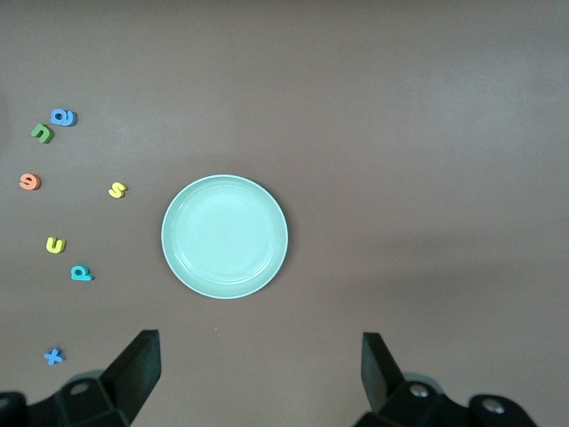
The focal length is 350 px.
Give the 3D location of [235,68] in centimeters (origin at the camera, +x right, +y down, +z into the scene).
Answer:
(-8.0, -22.7, 53.4)

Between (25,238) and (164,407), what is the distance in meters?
0.372

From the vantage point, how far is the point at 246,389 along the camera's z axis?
1.976ft

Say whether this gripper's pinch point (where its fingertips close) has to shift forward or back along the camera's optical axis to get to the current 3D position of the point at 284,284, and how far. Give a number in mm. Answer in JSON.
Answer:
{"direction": "forward", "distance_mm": 415}

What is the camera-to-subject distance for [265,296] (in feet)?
1.907

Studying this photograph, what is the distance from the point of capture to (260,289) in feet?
1.902

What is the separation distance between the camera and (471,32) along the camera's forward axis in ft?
1.757

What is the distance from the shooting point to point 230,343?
59.1cm

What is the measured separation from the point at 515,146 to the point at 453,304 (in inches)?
11.14

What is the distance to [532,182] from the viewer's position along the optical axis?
56.8cm

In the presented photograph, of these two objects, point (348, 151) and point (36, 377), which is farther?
point (36, 377)

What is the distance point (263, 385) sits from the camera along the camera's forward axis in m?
0.602

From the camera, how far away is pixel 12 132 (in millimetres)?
538

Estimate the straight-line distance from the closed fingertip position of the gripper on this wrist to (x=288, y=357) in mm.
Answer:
471

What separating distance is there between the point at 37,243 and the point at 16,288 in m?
0.088

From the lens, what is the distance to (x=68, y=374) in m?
0.592

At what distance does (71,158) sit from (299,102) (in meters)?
0.374

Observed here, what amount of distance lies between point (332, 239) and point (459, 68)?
339 mm

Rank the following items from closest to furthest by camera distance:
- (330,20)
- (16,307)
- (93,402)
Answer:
1. (93,402)
2. (330,20)
3. (16,307)

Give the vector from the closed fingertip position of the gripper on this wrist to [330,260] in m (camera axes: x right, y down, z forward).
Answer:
(0.083, 0.016, 0.412)

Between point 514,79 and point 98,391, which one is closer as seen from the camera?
point 98,391

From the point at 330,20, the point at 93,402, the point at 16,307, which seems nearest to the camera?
the point at 93,402

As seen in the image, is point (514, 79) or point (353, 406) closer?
point (514, 79)

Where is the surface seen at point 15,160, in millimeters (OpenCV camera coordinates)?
(-432, -87, 543)

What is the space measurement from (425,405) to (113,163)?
1.862ft

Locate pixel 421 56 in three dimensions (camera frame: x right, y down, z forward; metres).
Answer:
(0.213, -0.250, 0.538)

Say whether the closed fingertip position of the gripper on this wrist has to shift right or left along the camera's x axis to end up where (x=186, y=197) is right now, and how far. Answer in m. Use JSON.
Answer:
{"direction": "left", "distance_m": 0.147}
